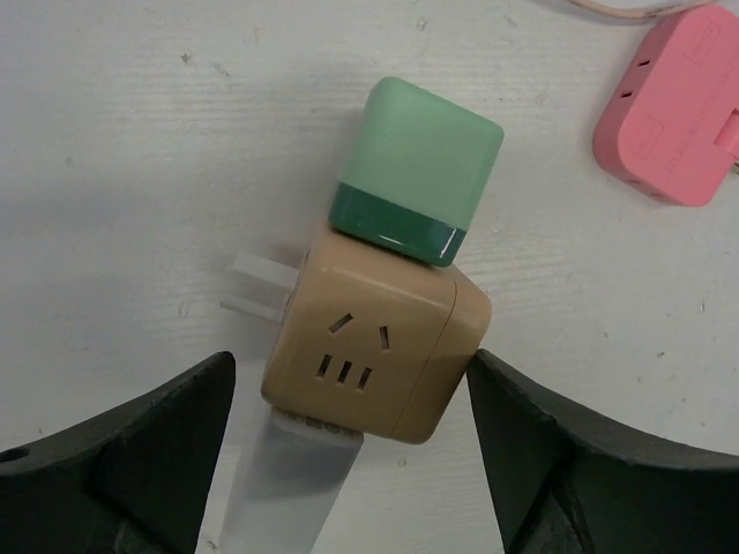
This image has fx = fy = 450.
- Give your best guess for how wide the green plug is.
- 4.0 cm
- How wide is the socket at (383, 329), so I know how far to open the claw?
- 5.5 cm
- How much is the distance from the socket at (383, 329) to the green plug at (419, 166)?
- 4.8 cm
